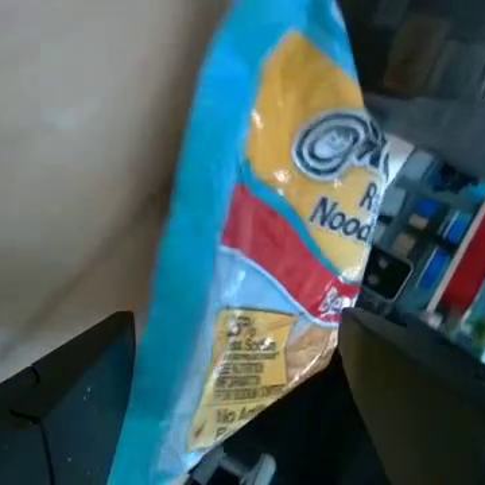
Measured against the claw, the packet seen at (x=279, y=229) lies right.
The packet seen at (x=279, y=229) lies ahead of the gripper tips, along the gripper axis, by 0.016 m.
